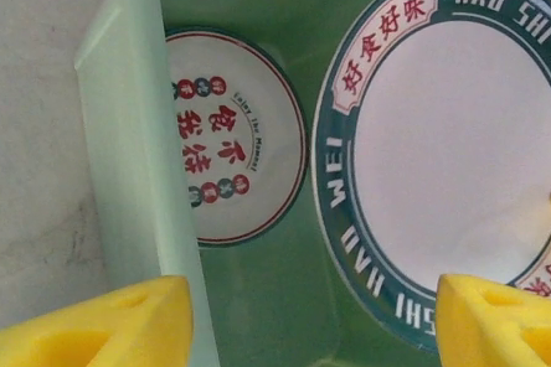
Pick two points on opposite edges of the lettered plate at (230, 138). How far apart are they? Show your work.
True size ≈ 16.9 cm
Edges: (226, 35), (258, 234)
Size in pixels = sqrt((258 - 226)^2 + (234 - 35)^2) = 202 px
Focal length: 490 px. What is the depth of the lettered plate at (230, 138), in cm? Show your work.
Distance from the camera = focal length * true size / size in pixels = 490 * 16.9 / 202 = 41.0 cm
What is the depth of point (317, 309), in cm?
45.5
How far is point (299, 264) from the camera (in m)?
0.454
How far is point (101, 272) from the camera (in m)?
0.345
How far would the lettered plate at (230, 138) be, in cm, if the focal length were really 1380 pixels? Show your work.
Distance from the camera = focal length * true size / size in pixels = 1380 * 16.9 / 202 = 115.5 cm
